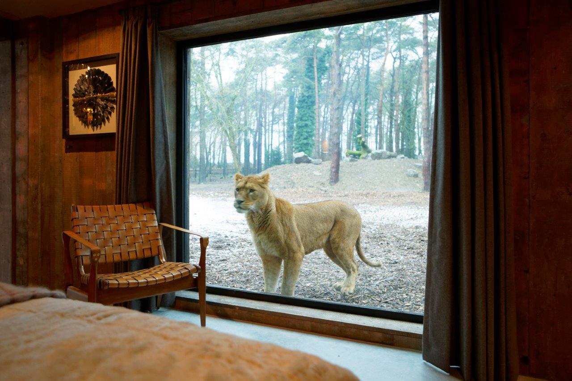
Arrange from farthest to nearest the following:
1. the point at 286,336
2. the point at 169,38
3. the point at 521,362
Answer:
1. the point at 169,38
2. the point at 286,336
3. the point at 521,362

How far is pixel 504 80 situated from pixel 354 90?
3.26 feet

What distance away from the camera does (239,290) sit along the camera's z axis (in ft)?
10.1

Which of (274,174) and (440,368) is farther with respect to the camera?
(274,174)

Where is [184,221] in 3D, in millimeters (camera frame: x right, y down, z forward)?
(-885, 268, 3301)

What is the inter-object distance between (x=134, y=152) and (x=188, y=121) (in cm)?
59

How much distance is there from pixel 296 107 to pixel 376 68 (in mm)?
648

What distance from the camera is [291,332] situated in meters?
2.62

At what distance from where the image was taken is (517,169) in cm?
209

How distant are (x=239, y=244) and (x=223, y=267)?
9.8 inches

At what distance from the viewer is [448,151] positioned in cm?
207

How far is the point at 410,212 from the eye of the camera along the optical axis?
2623 mm

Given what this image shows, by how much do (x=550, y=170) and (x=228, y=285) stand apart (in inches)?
94.0

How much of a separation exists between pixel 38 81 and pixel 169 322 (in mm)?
3635

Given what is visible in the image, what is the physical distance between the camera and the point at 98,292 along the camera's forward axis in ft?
6.92

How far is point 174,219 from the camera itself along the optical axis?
10.4 feet

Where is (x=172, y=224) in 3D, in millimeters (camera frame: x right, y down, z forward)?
(-891, 269, 2971)

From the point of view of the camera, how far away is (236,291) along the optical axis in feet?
10.1

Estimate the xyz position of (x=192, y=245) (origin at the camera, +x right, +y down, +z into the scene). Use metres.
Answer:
(-0.83, 0.49, 3.36)

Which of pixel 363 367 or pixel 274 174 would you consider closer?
pixel 363 367

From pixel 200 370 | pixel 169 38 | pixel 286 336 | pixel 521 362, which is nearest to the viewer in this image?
pixel 200 370

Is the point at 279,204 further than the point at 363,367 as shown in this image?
Yes

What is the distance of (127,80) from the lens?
301 cm
